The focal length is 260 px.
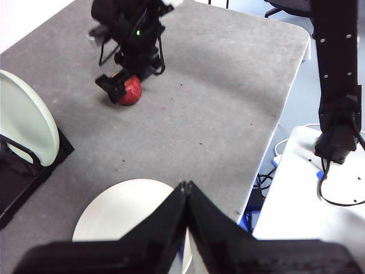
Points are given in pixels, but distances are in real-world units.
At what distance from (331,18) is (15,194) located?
23.60 inches

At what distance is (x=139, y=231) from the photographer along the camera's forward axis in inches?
3.28

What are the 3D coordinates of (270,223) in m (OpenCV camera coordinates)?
(0.144, 0.149, 0.449)

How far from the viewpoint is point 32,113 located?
0.458m

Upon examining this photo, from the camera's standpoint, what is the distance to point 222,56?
713 millimetres

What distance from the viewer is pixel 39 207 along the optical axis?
48.6 cm

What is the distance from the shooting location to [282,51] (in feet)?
2.359

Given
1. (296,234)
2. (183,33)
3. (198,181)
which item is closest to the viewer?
(296,234)

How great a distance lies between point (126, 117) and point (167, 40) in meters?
0.299

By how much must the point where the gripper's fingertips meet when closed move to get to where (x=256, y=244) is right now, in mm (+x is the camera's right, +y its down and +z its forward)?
(14, -7, -68)

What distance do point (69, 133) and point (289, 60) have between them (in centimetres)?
58.1

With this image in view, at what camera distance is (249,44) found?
0.740 m

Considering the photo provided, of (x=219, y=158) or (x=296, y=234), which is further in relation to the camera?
(x=219, y=158)

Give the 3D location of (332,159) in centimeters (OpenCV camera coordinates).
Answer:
(27.8, 4.2, 49.5)

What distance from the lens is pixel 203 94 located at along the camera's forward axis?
0.632 meters

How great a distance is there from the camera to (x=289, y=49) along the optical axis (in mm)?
720

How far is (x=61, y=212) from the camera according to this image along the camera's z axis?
47.9 cm

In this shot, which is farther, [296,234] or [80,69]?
[80,69]

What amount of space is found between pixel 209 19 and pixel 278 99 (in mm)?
373

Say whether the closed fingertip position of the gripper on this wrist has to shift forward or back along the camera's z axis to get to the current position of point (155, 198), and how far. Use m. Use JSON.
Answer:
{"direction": "forward", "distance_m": 0.358}

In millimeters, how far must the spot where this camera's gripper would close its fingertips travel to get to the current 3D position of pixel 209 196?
374

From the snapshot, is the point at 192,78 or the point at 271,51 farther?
the point at 271,51

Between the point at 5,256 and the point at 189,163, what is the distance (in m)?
0.360

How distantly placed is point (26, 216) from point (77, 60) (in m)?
0.430

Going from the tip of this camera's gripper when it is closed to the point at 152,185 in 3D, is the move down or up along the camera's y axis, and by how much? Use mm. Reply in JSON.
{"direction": "down", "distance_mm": 62}

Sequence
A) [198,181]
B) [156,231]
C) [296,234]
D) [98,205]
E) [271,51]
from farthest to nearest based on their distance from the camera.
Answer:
[271,51] > [198,181] > [98,205] > [296,234] > [156,231]

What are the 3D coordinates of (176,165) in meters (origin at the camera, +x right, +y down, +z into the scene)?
(-0.021, 0.058, 0.523)
